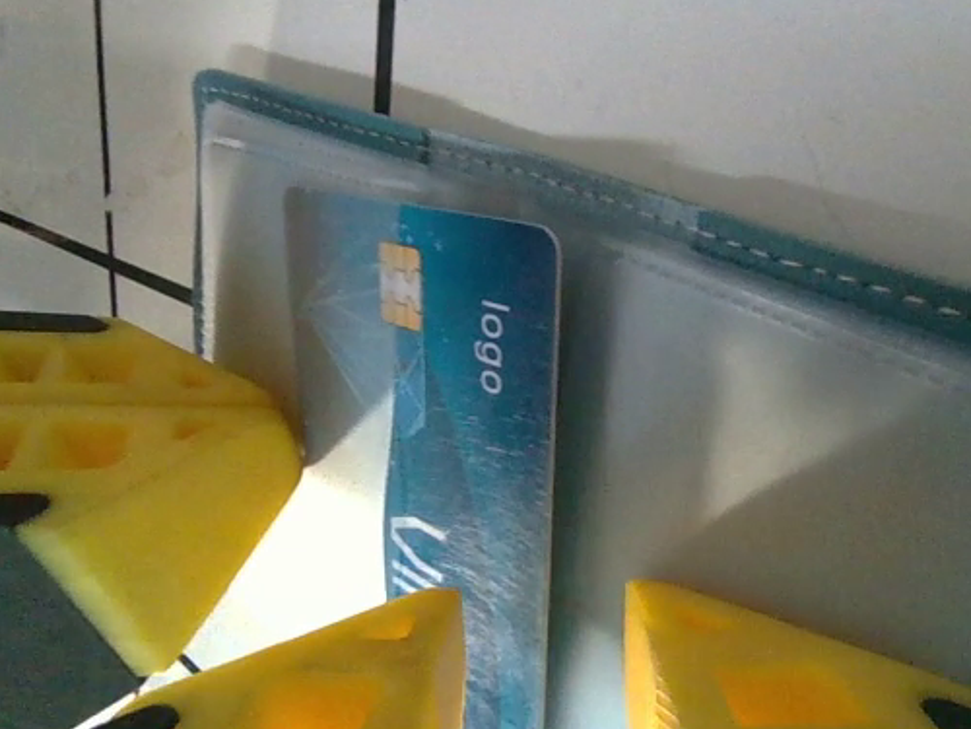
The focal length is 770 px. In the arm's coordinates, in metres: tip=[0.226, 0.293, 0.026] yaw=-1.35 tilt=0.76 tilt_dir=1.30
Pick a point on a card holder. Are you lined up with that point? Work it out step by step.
Card holder: at (888, 459)
Where the gripper would land, going straight down: (598, 590)
Error right in the picture ≈ 0.035 m
Error up in the picture ≈ 0.024 m
Picture right, in the arm's axes = (cos(yaw), sin(yaw)) = (cos(-1.35), sin(-1.35)) = (0.219, -0.976)
Picture up, in the arm's axes = (-sin(yaw), cos(yaw)) = (0.976, 0.219)
Move = error right * picture right + error up * picture up = 0.035 * (0.219, -0.976) + 0.024 * (0.976, 0.219) = (0.031, -0.029) m
New position = tip + move = (0.226, 0.293) + (0.031, -0.029) = (0.257, 0.264) m
Length of the move = sqrt(0.031^2 + (-0.029)^2) = 0.042 m
Lined up (within 0.02 m)? 0.042 >= 0.02, so no
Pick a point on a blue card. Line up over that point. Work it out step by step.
Blue card: at (428, 304)
Where the gripper would land, going straight down: (598, 590)
Error right in the picture ≈ -0.020 m
Error up in the picture ≈ 0.038 m
Picture right, in the arm's axes = (cos(yaw), sin(yaw)) = (cos(-1.35), sin(-1.35)) = (0.219, -0.976)
Picture up, in the arm's axes = (-sin(yaw), cos(yaw)) = (0.976, 0.219)
Move = error right * picture right + error up * picture up = -0.020 * (0.219, -0.976) + 0.038 * (0.976, 0.219) = (0.033, 0.028) m
New position = tip + move = (0.226, 0.293) + (0.033, 0.028) = (0.259, 0.321) m
Length of the move = sqrt(0.033^2 + 0.028^2) = 0.043 m
Lined up already (within 0.02 m)? 0.043 >= 0.02, so no
